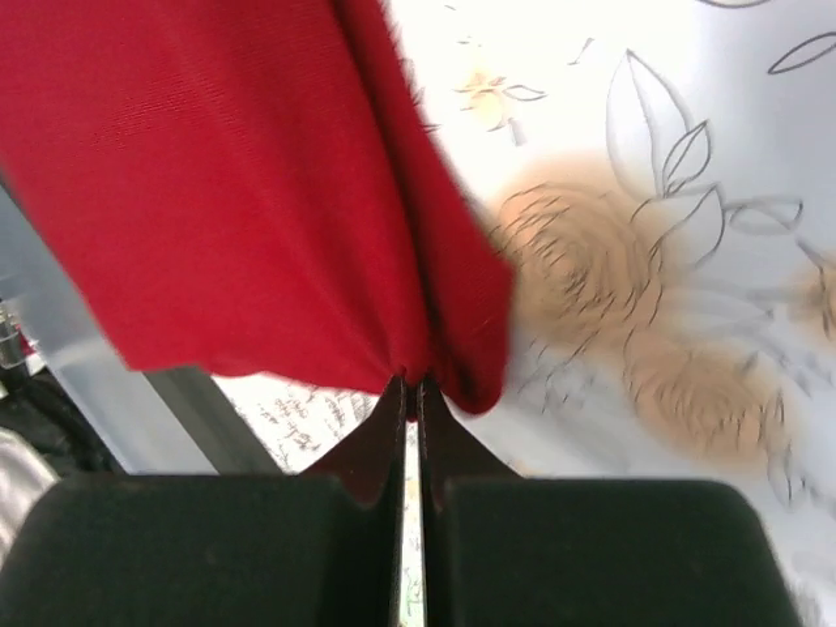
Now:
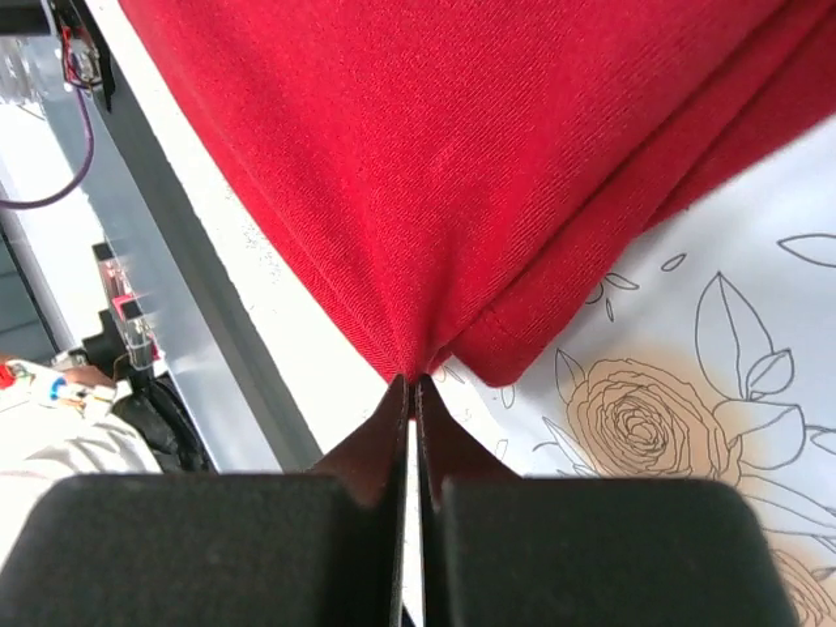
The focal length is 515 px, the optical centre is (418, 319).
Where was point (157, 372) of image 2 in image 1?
[33, 369]
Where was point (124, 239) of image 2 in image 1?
out of view
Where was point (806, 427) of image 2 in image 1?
[725, 209]
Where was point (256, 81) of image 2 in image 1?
out of view
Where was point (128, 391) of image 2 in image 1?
[2, 394]
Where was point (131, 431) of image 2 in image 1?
[8, 438]
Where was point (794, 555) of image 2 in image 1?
[717, 358]
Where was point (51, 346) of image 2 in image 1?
out of view
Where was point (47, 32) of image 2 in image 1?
out of view
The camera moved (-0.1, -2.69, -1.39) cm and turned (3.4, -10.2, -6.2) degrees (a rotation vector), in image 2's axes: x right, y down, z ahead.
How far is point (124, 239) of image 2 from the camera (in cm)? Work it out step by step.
Same point in image 1: out of view, so can't triangulate
Depth ≈ 65.2 cm
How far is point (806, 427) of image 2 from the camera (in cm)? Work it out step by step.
Same point in image 1: (725, 209)
Lens distortion: small
Corrected for the turn = (725, 209) rotated by (-3.4, 10.2, 6.2) degrees = (872, 271)
Shift in y = 271 - 427 = -156 px
Pixels from centre = 271 - 319 = -48 px
Depth = (focal length · move down - pixels from centre · move ahead) / shift = (515 · (-2.69) - (-48) · (-1.39)) / (-156) = (-1385.35 - 66.72) / (-156) = -1452.07 / (-156) = 9.3 cm
